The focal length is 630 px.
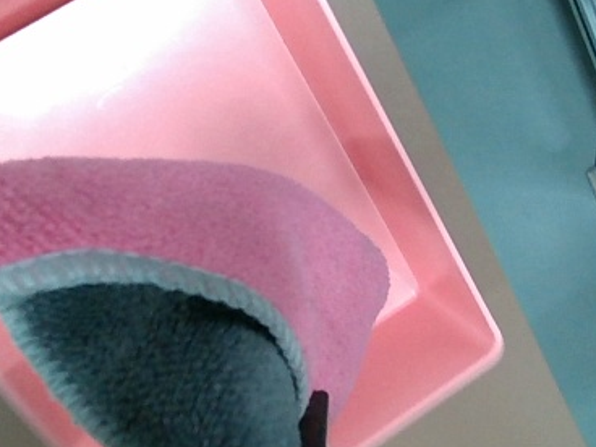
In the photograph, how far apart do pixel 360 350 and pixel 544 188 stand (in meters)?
1.272

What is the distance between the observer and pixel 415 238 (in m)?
0.410

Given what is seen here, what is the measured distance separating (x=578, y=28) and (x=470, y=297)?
112.7 centimetres

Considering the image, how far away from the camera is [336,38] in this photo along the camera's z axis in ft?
1.055

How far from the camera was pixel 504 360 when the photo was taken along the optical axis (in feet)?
1.677

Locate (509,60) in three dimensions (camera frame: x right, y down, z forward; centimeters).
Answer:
(44.0, -33.9, 126.4)

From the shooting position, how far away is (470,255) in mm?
477

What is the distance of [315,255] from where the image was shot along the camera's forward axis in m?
0.176

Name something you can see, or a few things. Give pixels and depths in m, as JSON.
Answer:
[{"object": "cloth", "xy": [156, 287], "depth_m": 0.127}, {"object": "pink bin", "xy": [360, 167], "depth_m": 0.429}]

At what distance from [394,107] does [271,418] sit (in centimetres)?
35.1

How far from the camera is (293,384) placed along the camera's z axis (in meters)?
0.130

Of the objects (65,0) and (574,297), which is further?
(574,297)

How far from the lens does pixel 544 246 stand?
139.1 centimetres

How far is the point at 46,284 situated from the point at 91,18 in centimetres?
31.8

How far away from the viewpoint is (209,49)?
1.329ft

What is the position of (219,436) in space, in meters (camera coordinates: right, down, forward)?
(-0.013, 0.036, 0.110)

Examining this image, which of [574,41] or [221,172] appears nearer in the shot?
[221,172]

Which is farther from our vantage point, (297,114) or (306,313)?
(297,114)
